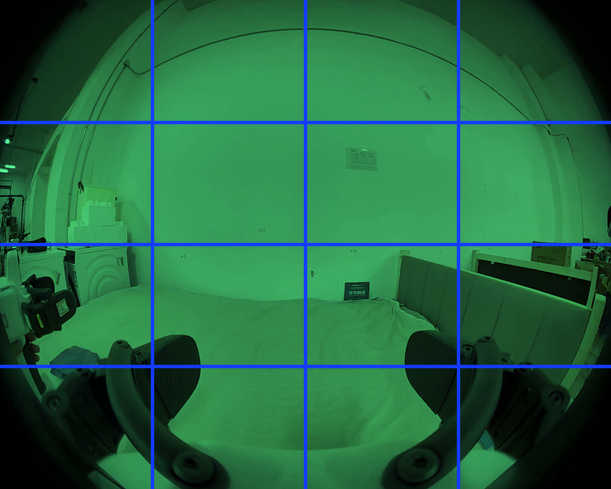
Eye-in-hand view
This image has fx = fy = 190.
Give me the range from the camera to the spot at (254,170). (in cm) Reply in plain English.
Estimated at 118.7 centimetres.
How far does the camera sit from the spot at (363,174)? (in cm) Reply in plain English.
Around 118.3 centimetres.
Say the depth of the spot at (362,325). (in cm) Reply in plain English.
The depth is 80.5 centimetres.
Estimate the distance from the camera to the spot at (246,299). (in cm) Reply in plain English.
123.5 centimetres from the camera.
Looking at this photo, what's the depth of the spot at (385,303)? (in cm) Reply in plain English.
Its depth is about 106.6 centimetres.
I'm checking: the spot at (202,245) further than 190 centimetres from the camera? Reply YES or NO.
NO
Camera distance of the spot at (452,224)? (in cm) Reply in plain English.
Depth: 119.7 centimetres.
